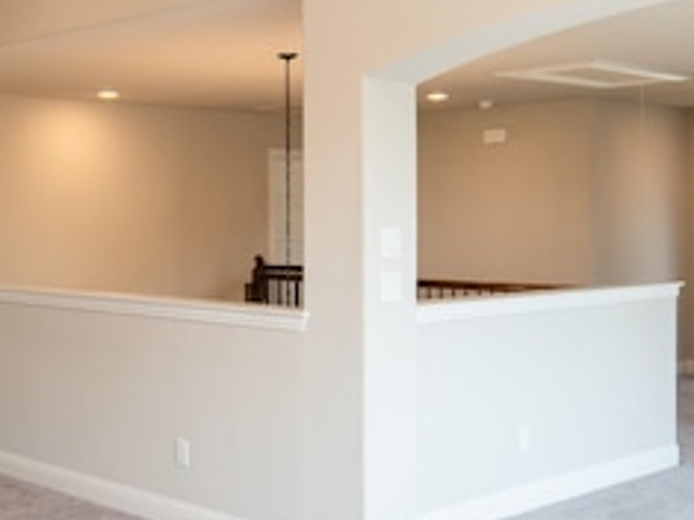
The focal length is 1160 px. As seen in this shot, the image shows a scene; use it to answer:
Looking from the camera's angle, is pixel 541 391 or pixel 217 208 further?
pixel 217 208

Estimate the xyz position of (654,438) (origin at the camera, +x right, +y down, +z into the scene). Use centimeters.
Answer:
(168, 99, 683)

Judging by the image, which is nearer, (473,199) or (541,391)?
(541,391)

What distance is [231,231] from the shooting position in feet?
34.8

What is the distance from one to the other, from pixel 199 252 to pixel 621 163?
3735mm

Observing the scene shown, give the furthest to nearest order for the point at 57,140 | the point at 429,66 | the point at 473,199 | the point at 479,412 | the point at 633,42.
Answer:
the point at 473,199 > the point at 57,140 > the point at 633,42 > the point at 479,412 > the point at 429,66

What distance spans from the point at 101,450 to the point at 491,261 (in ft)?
19.1

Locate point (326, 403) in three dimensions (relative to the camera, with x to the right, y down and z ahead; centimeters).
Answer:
(-9, 56, 464)

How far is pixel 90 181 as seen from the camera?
9.32 metres

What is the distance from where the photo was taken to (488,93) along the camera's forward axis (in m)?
9.54

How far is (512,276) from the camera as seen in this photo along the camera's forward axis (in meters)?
10.6

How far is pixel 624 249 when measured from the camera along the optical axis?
10.5m

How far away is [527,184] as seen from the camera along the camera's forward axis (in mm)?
10487

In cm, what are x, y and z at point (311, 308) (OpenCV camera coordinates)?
(-15, 19, 465)

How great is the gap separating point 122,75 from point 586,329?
11.6 feet

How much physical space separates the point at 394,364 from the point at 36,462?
2309mm

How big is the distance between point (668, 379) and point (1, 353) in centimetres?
379

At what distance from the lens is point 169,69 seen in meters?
7.54

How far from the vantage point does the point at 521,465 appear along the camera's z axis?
18.9 feet

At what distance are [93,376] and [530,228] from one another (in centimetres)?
567

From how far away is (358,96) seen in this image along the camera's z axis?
14.7ft

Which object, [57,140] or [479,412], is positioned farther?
[57,140]

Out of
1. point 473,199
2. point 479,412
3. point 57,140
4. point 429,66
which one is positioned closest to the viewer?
point 429,66
